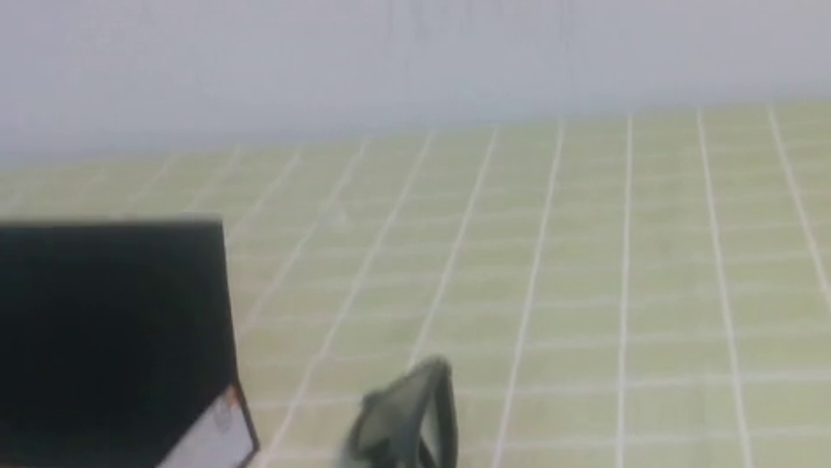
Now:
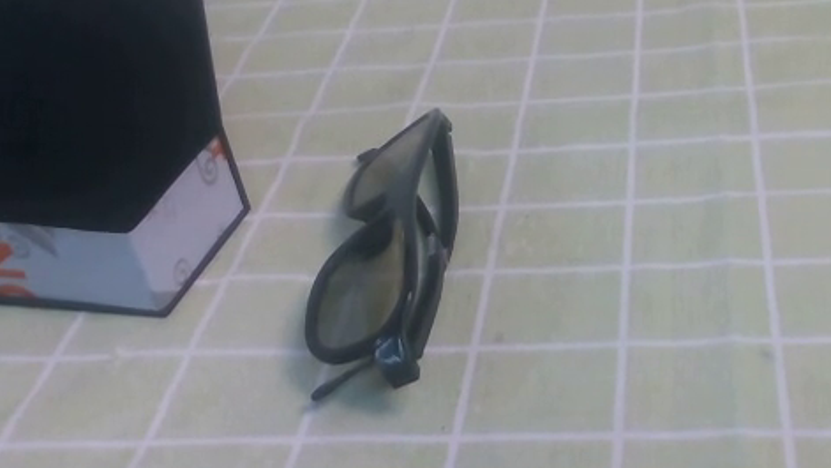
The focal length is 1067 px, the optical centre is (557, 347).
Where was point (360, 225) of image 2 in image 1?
[365, 465]
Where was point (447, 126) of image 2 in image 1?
[448, 370]
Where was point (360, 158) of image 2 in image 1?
[365, 399]
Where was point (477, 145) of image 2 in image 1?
[475, 387]
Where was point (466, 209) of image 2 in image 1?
[465, 448]
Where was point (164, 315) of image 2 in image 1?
out of view
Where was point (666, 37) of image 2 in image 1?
[651, 287]
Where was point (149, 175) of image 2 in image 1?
[168, 421]
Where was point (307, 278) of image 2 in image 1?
out of view
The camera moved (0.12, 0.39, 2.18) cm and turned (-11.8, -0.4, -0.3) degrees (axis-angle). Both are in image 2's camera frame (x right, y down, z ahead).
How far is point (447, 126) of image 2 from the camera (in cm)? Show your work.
Match in image 1: (448, 370)
Lens distortion: small
Without the rotation = (448, 370) rotated by (11.8, 0.4, 0.3) degrees = (454, 147)
Shift in y = 147 - 126 = 21 px
Pixels from centre = 147 - 347 = -200 px
Depth = (focal length × move down - pixels from centre × move ahead) / shift = (1067 × 0.39 - (-200) × 2.18) / 21 = (416.13 - (-436)) / 21 = 852.13 / 21 = 40.6 cm
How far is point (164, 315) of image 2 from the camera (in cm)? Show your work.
Match in image 1: out of view, so can't triangulate
Estimated depth ≈ 38.9 cm
